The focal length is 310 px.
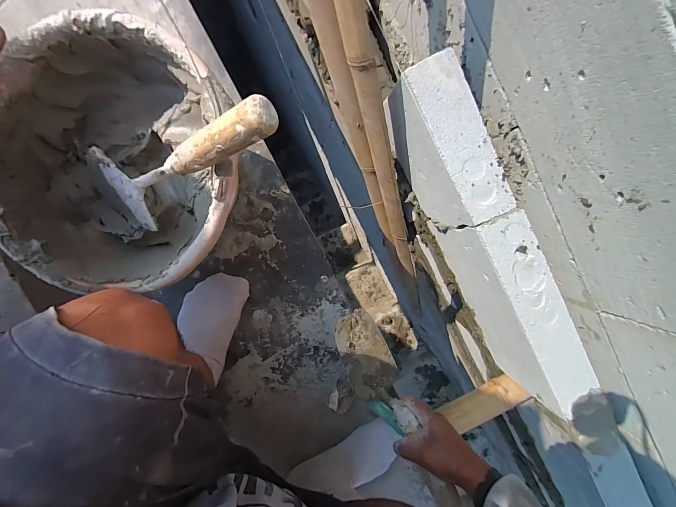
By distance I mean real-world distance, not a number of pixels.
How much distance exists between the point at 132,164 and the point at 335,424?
530mm

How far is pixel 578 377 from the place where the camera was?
1.604ft

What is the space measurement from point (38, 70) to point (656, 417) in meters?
0.943

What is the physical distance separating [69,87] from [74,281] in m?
0.223

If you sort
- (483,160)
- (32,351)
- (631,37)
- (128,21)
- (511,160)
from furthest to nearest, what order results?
(511,160) → (483,160) → (128,21) → (631,37) → (32,351)

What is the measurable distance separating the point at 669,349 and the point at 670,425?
16.2 centimetres

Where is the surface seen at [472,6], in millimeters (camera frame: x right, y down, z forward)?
(184, -338, 426)

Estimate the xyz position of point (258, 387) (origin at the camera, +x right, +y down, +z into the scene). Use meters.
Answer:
(-0.144, 0.241, 0.560)

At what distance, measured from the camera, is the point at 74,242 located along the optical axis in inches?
14.92

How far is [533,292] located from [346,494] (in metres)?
0.432

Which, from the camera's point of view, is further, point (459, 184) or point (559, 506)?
point (559, 506)

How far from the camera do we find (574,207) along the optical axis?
0.431m

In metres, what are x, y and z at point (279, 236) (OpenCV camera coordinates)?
(-0.101, -0.029, 0.535)

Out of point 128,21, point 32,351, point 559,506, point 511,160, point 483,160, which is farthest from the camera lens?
point 559,506

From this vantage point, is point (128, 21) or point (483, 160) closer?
point (128, 21)

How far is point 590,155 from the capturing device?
37.2cm

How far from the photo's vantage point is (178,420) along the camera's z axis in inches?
8.00

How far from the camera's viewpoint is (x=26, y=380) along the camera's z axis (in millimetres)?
156

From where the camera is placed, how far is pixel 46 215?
0.376 meters

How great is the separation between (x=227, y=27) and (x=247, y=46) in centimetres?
15.4

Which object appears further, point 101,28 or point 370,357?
point 370,357

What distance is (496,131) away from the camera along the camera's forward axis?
504 millimetres

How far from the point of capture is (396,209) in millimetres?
680
